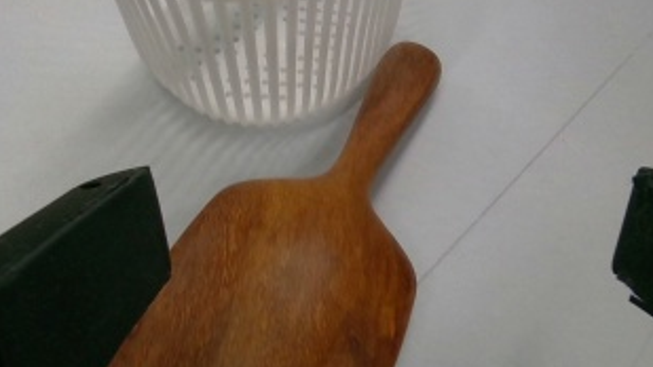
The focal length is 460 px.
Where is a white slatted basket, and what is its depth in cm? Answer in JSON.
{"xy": [256, 45], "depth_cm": 15.3}
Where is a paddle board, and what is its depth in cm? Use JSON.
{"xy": [282, 321], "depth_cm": 13.8}
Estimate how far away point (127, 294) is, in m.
0.08
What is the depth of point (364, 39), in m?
0.19
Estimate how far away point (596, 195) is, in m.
0.23
